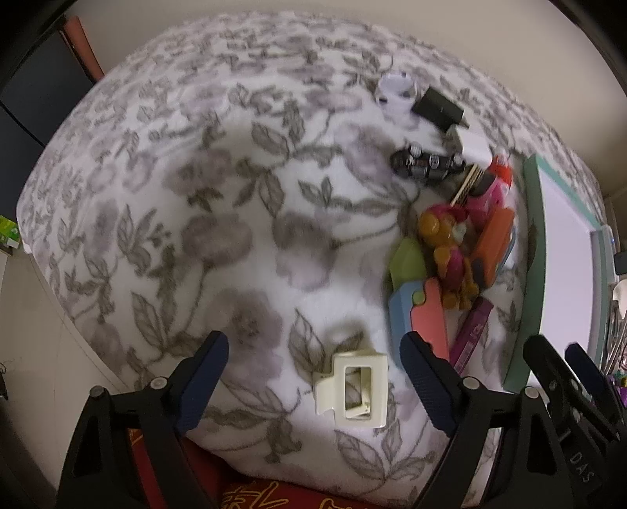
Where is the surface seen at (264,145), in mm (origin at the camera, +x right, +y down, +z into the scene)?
(-45, -115, 201)

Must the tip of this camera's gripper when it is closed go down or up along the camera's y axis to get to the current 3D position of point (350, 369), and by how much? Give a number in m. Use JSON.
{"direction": "down", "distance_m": 0.037}

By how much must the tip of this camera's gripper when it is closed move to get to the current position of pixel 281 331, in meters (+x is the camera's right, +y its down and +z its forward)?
(-0.021, 0.010, 0.037)

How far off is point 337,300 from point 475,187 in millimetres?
153

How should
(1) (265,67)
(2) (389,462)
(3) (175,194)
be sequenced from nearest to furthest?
(2) (389,462), (3) (175,194), (1) (265,67)

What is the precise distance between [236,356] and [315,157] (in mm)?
178

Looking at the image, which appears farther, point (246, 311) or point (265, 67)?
point (265, 67)

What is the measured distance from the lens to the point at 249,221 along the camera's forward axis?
0.605 ft

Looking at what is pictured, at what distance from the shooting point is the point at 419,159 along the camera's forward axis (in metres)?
0.169

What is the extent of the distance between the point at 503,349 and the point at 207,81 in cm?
46.5

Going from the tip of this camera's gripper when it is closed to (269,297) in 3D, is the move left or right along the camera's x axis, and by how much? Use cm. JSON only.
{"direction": "left", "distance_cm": 3.1}

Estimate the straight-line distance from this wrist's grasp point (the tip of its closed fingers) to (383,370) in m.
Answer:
0.052

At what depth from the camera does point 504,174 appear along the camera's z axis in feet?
0.597

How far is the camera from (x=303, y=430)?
5.91 inches

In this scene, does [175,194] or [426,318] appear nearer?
[426,318]

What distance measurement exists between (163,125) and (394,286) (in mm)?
305

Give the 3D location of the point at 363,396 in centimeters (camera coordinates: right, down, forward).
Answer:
(3.7, 9.2, 15.4)

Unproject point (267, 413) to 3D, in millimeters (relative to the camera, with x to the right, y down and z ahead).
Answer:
(-33, 106, 153)

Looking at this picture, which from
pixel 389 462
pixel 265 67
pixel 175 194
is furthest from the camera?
pixel 265 67

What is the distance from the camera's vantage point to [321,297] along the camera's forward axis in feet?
0.568

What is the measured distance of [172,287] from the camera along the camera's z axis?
17.2 cm

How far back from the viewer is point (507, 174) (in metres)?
0.182

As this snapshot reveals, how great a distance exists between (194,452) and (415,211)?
0.273m

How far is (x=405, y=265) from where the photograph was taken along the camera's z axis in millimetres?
165

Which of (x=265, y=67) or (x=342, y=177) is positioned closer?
(x=342, y=177)

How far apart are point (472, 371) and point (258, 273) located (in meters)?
0.198

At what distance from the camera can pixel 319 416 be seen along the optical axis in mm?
154
